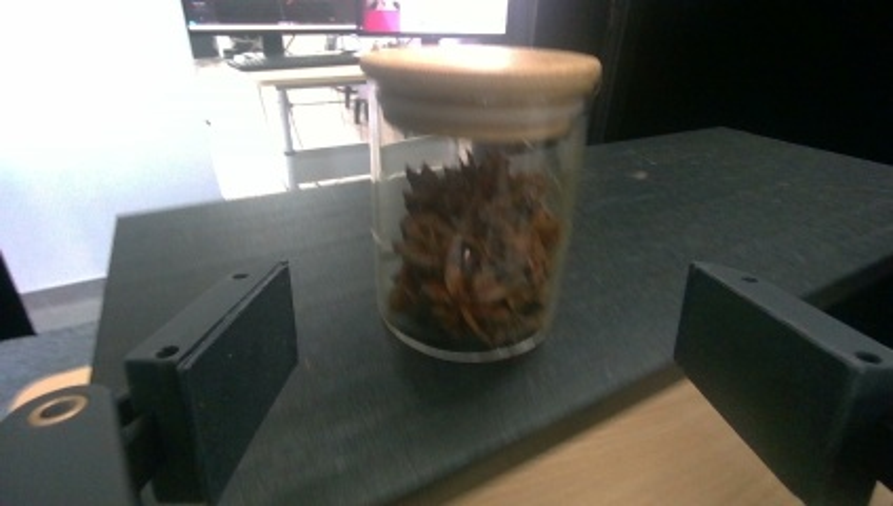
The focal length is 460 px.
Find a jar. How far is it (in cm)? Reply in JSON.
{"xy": [479, 110], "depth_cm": 10.9}
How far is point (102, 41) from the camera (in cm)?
127.3
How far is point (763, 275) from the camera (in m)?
0.195
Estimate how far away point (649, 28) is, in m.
1.344
